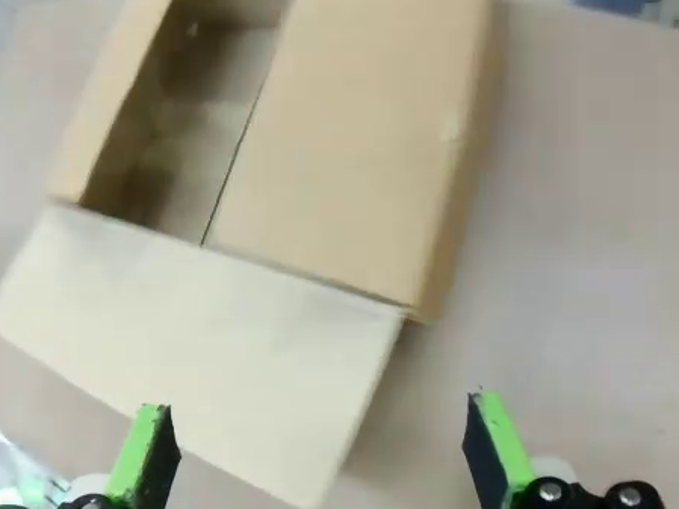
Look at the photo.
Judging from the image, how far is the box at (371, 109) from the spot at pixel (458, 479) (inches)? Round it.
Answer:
11
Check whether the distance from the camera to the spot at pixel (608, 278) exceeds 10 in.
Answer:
yes
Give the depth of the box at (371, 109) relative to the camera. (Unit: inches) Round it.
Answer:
14
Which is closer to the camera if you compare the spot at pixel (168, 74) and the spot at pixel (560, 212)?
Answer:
spot at pixel (560, 212)
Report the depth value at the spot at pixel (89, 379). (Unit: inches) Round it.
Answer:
15
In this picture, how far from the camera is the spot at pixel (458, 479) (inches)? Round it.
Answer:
15
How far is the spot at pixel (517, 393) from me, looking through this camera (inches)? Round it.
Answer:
15
